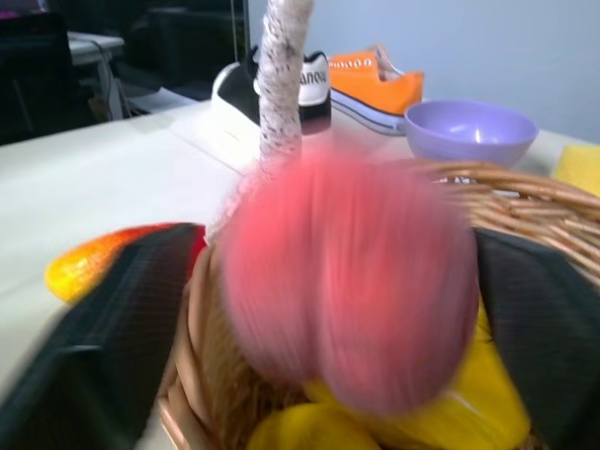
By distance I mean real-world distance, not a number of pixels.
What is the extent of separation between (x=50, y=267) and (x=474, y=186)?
9.88 inches

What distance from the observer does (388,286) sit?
0.076m

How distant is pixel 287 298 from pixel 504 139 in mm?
425

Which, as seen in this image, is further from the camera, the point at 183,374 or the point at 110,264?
the point at 183,374

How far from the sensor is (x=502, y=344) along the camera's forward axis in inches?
3.23

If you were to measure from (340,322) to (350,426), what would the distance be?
76mm

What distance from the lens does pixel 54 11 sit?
0.842 m

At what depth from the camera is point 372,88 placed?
50.5 cm

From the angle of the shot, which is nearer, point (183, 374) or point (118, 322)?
point (118, 322)

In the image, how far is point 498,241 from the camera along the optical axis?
8.6 cm

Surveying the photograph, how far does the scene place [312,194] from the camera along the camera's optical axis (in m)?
0.082

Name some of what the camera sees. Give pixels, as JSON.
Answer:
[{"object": "yellow fruit", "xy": [453, 405]}]

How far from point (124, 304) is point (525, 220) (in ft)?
0.643

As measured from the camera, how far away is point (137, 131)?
0.559m

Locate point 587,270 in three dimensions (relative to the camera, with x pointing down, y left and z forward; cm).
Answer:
(2.0, -12.8, 17.6)

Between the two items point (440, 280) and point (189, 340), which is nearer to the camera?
point (440, 280)

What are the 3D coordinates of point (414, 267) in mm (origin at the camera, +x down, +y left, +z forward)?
(8, -22, 77)

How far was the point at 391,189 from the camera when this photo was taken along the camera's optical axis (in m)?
0.080
